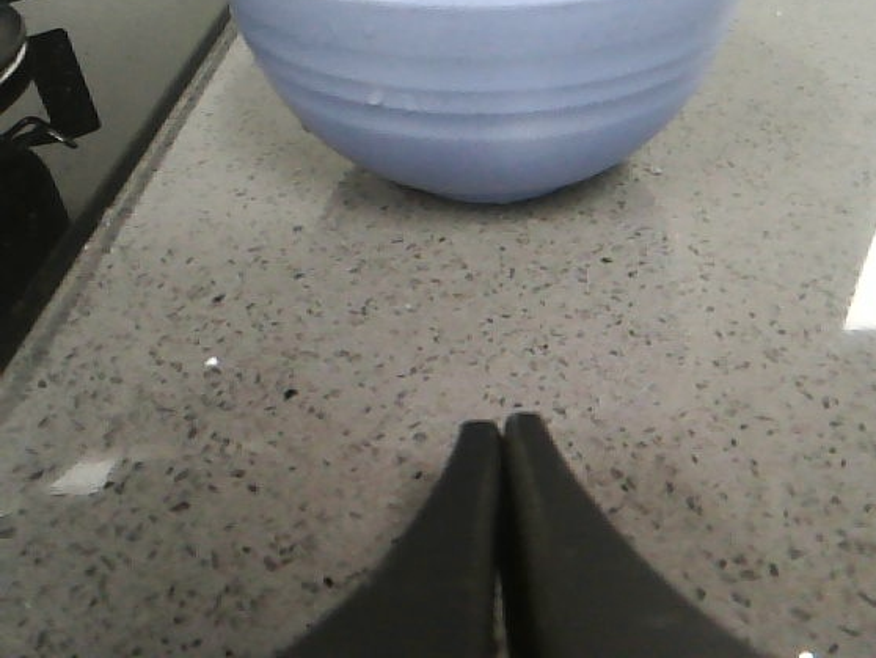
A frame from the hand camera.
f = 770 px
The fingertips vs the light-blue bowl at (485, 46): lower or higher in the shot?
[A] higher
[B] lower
[B]
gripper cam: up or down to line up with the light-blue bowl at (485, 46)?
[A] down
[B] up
[B]
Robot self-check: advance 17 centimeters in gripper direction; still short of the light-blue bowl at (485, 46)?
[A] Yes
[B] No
[B]
